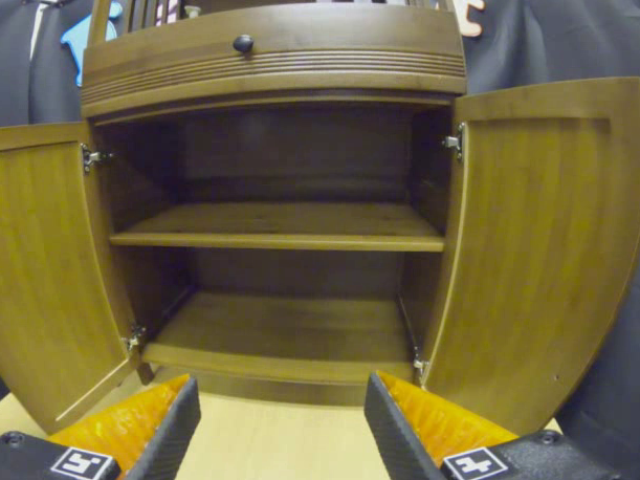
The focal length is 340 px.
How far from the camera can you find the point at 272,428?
0.524m

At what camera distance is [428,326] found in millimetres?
516

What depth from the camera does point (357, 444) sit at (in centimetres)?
48.8

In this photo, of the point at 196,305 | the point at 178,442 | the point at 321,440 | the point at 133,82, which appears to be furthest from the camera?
the point at 196,305

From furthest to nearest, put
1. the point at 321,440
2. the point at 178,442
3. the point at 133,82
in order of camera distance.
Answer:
the point at 321,440, the point at 133,82, the point at 178,442

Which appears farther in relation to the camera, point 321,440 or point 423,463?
point 321,440

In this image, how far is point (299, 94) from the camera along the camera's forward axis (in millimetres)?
393

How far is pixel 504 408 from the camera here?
11.07 inches

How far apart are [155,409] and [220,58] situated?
0.450m

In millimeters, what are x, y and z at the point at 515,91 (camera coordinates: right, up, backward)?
(196, 164, -257)

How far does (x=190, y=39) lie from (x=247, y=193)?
471 millimetres

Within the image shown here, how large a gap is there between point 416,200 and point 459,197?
0.849ft

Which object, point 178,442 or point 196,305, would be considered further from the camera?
point 196,305

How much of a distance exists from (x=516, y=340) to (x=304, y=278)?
0.629m

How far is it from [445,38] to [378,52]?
0.104 m

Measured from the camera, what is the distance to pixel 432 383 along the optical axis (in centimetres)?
48.8

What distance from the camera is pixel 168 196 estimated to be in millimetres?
696

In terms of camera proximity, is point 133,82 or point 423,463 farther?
point 133,82

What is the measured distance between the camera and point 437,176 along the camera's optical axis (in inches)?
20.01

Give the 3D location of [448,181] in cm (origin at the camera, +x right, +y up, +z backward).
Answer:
(18.6, 9.4, -45.0)

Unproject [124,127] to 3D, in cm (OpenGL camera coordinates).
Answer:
(-34.7, 23.7, -49.9)

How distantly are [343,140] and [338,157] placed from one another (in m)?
0.046

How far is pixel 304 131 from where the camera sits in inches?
29.16
